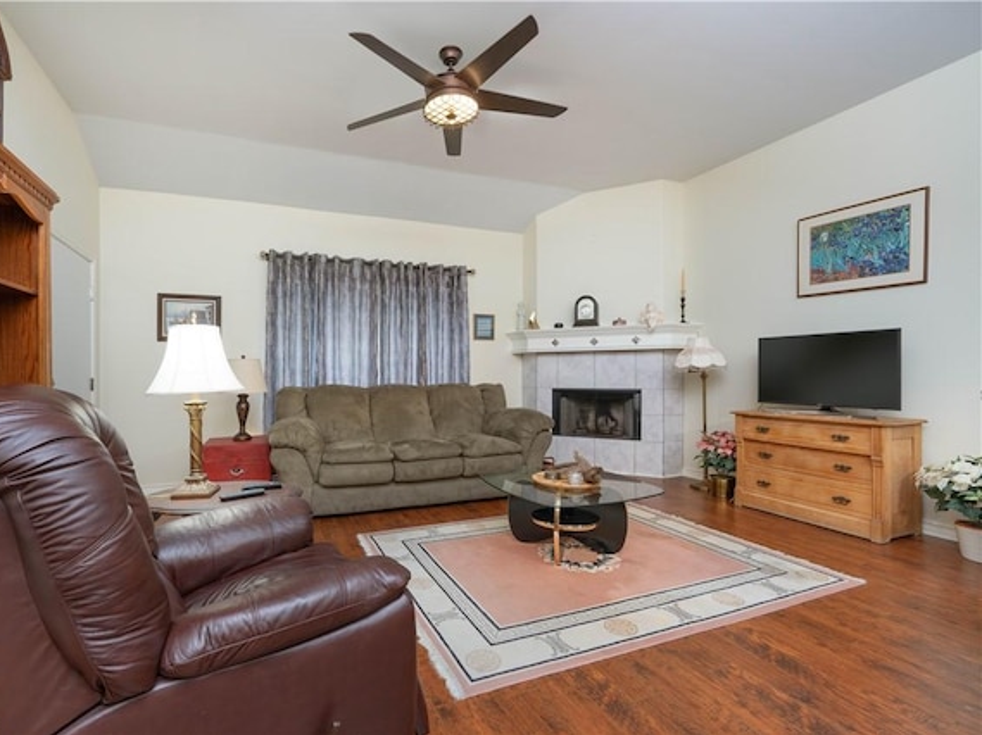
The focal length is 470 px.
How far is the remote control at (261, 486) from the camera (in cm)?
211.5
